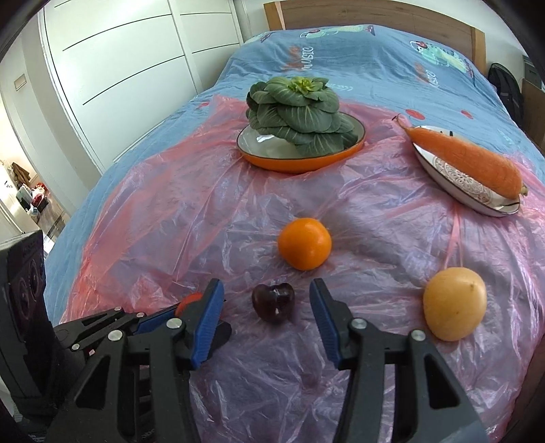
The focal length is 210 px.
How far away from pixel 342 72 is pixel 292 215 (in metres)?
0.687

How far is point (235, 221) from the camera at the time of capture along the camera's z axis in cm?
17.8

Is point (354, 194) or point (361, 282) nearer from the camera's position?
point (361, 282)

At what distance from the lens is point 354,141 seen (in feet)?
0.723

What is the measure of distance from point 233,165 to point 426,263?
8.86 inches

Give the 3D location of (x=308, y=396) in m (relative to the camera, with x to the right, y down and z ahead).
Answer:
(0.024, 0.097, 0.091)

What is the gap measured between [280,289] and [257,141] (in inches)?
7.82

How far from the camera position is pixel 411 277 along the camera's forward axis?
12.1cm

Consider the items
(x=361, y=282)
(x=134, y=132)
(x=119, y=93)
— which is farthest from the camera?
(x=134, y=132)

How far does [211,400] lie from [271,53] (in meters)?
1.056

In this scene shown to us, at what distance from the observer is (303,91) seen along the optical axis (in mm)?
197

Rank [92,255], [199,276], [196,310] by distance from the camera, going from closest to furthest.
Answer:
[196,310], [199,276], [92,255]

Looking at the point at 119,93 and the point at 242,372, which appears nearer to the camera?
the point at 242,372

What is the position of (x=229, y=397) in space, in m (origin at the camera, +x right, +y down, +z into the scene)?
(-0.023, 0.104, 0.097)

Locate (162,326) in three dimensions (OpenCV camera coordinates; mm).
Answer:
(-42, 40, 71)

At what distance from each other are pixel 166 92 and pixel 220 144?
86.9cm

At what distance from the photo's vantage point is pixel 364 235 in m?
0.148

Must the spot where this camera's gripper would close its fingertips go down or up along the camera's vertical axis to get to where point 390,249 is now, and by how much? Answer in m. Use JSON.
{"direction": "up", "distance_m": 0.021}

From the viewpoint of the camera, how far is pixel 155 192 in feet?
0.780

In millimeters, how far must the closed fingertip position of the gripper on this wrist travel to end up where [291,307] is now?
21

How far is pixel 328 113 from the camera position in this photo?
21.3 cm

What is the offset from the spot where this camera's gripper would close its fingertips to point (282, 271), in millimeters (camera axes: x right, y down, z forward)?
(10, -5, 22)

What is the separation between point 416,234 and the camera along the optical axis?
13.7 centimetres

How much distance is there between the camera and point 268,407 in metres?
0.090

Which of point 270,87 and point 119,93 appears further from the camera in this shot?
point 119,93

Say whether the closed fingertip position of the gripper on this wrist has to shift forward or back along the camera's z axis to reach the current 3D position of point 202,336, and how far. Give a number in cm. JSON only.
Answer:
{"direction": "back", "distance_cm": 5.5}

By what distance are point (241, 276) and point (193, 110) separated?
527mm
